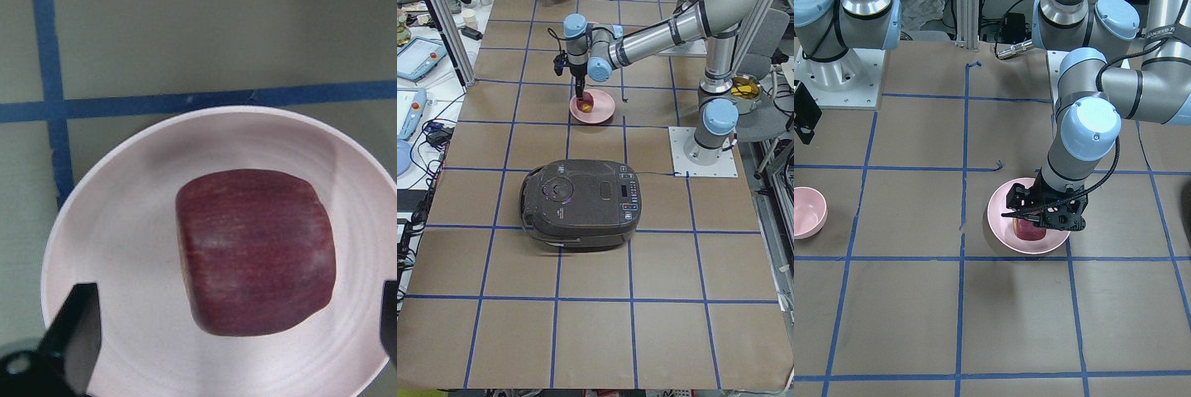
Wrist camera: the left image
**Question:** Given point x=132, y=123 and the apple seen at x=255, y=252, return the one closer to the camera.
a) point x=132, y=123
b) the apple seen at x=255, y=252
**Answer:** b)

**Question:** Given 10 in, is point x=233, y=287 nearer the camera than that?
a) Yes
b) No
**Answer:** a)

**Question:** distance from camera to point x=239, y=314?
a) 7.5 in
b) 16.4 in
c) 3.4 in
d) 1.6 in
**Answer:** a)

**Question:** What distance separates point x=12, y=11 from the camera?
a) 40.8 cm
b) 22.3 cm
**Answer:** b)

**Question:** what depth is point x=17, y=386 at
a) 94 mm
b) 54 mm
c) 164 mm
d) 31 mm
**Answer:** a)

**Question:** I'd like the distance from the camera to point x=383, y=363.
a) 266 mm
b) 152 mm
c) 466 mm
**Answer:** a)

